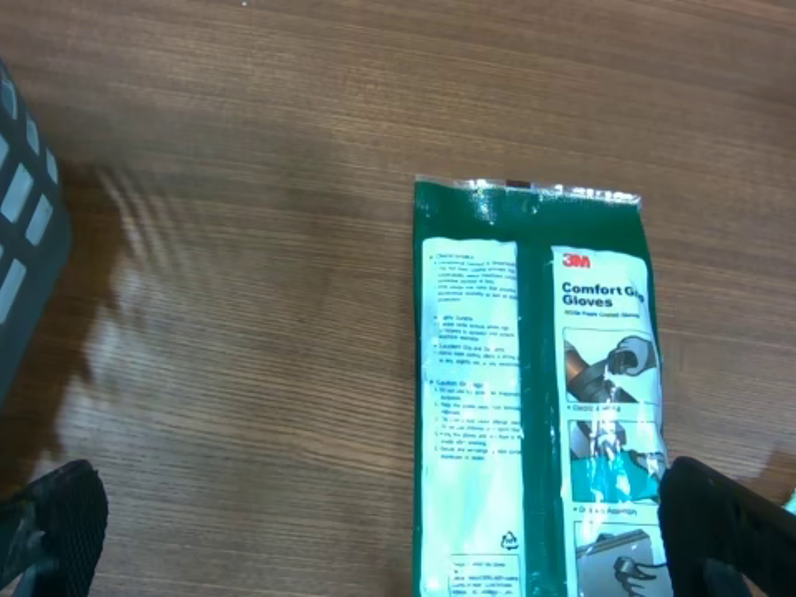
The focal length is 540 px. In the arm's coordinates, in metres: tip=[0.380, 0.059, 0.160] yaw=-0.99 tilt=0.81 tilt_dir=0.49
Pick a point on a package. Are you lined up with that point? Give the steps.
Package: pixel (541, 461)
Where the gripper would land if lowered straight down: (347, 494)
Offset right in the image ≈ 0.091 m
Offset up in the image ≈ 0.015 m
Image right, in the arm's axes = (cos(yaw), sin(yaw)) = (cos(-0.99), sin(-0.99)) = (0.549, -0.836)
Image up, in the arm's axes = (-sin(yaw), cos(yaw)) = (0.836, 0.549)
Move = offset right × image right + offset up × image up = 0.091 × (0.549, -0.836) + 0.015 × (0.836, 0.549) = (0.062, -0.068) m
New position = tip + move = (0.380, 0.059) + (0.062, -0.068) = (0.442, -0.009) m
Length of the move = √(0.062² + (-0.068)²) = 0.092 m
Lined up (within 0.02 m)? 0.092 ≥ 0.02, so no
